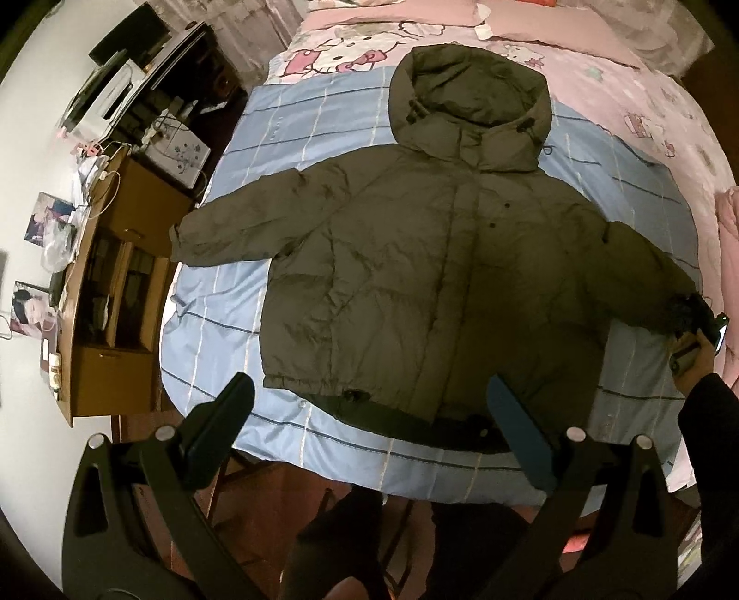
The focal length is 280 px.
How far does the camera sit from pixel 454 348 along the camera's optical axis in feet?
1.359

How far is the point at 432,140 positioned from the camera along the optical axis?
46.3 cm

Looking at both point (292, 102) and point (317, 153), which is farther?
point (292, 102)

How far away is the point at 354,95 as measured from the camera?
1.978ft

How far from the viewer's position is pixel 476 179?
468 millimetres

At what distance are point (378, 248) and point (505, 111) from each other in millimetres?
380

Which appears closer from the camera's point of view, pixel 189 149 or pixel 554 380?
pixel 554 380

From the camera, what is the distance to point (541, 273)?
41.6cm

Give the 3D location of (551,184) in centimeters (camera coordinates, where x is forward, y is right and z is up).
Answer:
(43.7, 35.2, 21.0)

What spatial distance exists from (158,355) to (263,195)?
1225 millimetres

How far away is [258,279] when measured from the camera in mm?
536

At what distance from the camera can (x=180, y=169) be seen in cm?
117.7

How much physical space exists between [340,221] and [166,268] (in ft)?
3.996

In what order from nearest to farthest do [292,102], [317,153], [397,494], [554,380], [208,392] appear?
1. [554,380]
2. [397,494]
3. [208,392]
4. [317,153]
5. [292,102]

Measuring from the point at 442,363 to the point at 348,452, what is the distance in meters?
0.229

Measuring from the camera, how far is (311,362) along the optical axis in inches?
17.63

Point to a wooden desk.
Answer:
[116,259]

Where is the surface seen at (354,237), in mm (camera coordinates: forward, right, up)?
(489, -26, 96)
